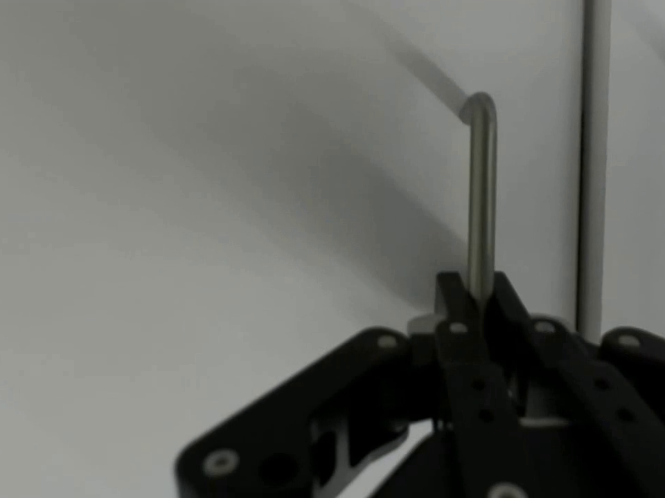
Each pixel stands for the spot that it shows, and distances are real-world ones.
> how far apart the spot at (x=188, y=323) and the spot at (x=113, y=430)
4.8 cm or so.
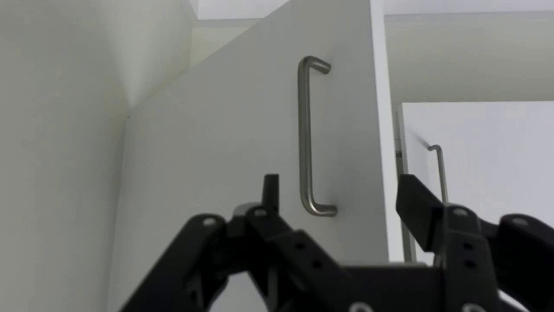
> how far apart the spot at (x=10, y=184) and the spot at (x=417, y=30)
97.8 cm or so.
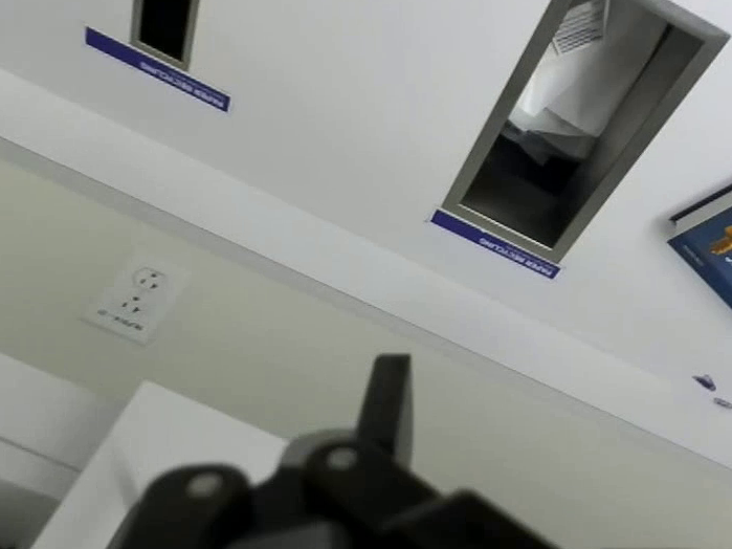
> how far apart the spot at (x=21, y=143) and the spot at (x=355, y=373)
48.4 cm or so.
